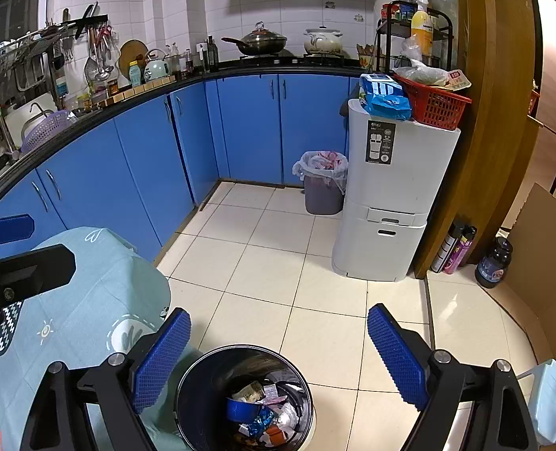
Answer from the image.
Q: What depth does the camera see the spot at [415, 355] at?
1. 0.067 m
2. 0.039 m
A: 1
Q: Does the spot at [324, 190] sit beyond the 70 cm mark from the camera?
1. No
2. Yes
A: 2
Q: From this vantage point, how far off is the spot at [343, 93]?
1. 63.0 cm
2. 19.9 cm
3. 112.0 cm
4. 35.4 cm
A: 3
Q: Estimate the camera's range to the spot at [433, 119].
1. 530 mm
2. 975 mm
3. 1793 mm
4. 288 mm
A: 1
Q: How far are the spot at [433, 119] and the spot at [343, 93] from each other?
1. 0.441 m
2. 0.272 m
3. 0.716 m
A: 3
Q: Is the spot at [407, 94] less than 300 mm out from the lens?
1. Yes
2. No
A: 2
